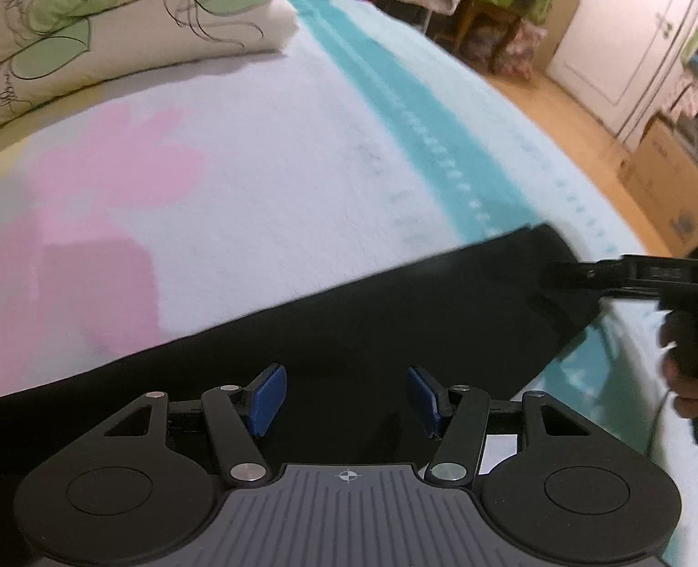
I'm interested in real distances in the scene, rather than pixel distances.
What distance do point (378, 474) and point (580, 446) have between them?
4.9cm

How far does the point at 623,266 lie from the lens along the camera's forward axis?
0.162m

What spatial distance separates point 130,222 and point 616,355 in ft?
1.299

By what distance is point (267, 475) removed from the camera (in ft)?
0.198

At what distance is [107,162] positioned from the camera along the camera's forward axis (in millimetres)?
239

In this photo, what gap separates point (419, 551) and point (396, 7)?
1589 millimetres

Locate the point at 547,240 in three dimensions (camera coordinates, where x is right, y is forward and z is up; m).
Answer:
(0.173, 0.262, 0.039)

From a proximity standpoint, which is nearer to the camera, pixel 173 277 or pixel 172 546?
pixel 172 546

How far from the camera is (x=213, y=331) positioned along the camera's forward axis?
0.581 feet

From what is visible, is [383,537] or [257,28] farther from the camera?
[257,28]

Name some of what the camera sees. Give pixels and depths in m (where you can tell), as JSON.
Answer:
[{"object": "folded quilt", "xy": [98, 39]}, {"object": "bed", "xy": [304, 171], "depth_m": 0.261}]

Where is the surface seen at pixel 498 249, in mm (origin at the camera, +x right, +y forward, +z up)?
(113, 242, 26)

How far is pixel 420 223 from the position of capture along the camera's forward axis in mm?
250

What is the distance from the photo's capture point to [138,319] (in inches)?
6.90

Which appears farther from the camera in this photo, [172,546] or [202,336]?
[202,336]

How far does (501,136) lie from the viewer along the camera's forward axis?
35.5cm

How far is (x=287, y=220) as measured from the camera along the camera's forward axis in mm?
231

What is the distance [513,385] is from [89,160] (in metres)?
0.394
